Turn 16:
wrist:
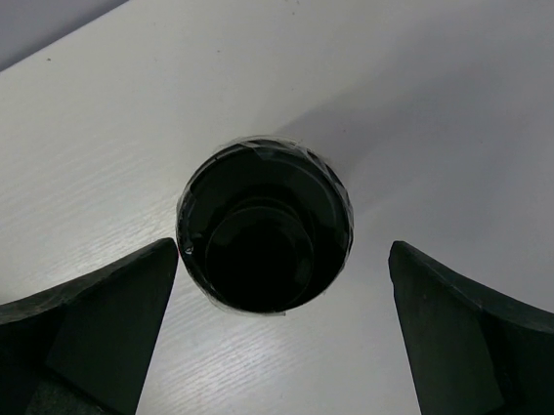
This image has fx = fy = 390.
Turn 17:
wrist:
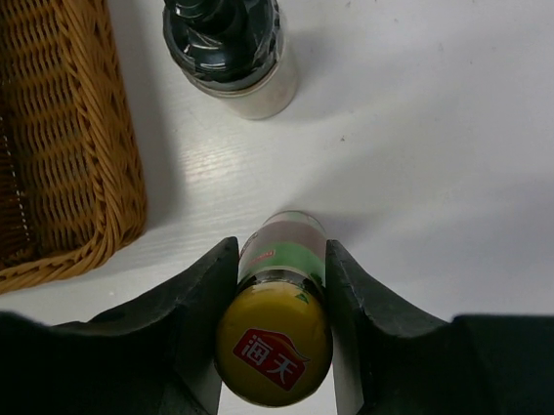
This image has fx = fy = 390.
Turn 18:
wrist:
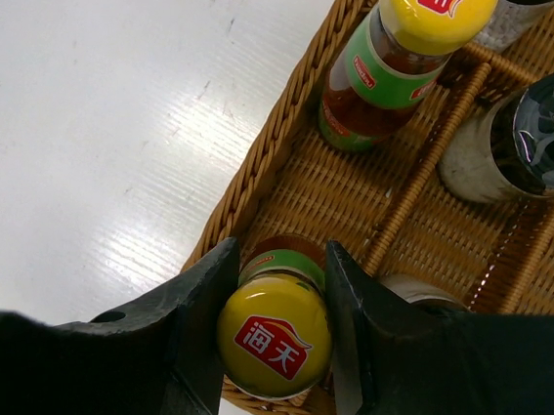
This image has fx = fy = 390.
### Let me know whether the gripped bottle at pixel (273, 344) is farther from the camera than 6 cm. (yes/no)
Yes

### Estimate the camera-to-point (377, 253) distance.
It's roughly 23.4 cm from the lens.

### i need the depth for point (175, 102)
Point (175, 102) sits about 30.9 cm away.

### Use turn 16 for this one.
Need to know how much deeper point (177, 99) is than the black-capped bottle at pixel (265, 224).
Roughly 11.2 cm.

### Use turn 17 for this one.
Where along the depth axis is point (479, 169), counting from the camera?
I'd estimate 26.8 cm.

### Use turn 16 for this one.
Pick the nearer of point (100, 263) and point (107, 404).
The closer one is point (107, 404).

